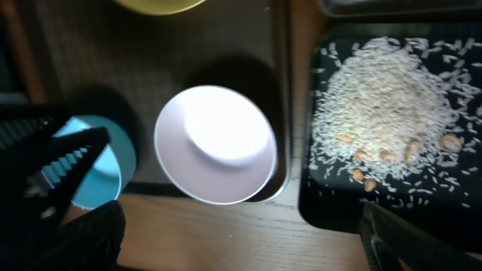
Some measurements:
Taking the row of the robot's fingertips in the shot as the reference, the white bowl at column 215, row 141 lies above it.
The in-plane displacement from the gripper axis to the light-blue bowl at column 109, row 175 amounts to 18.1 centimetres left and 12.1 centimetres down.
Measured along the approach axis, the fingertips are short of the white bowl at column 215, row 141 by 17.4 centimetres.
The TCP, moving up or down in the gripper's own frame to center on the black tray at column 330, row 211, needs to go 11.2 centimetres down.
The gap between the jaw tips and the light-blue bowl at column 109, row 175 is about 30.2 centimetres.
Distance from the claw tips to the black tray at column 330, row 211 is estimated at 19.8 centimetres.
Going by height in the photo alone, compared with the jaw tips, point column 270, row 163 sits higher.
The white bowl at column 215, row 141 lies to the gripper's left.
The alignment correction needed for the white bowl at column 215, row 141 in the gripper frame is 2.8 centimetres left and 5.0 centimetres down.
